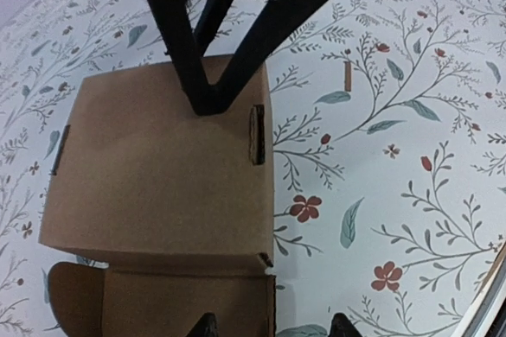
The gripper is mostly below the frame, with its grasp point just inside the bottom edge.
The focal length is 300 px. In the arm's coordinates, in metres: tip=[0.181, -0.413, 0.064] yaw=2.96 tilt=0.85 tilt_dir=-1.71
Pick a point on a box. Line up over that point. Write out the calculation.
Box: pixel (161, 193)
Spot straight below the gripper: (279, 318)
Error right in the picture ≈ -0.047 m
Error up in the picture ≈ 0.051 m
Picture right, in the arm's axes = (cos(yaw), sin(yaw)) = (cos(2.96), sin(2.96)) = (-0.984, 0.181)
Picture up, in the arm's axes = (-sin(yaw), cos(yaw)) = (-0.181, -0.984)
Move = error right × picture right + error up × picture up = -0.047 × (-0.984, 0.181) + 0.051 × (-0.181, -0.984) = (0.037, -0.059) m
Target = tip + move = (0.181, -0.413) + (0.037, -0.059) = (0.218, -0.472) m
Distance to move = √(0.037² + (-0.059)²) = 0.070 m
Already lined up (within 0.02 m)? 0.070 ≥ 0.02, so no
